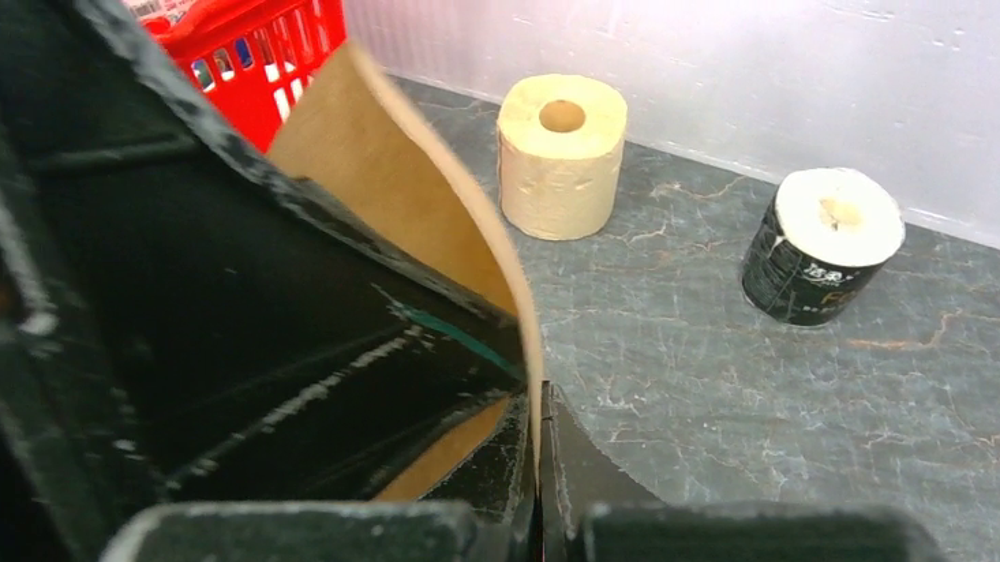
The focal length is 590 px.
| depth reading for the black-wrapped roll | 17.9 inches |
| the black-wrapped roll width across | 5.4 inches |
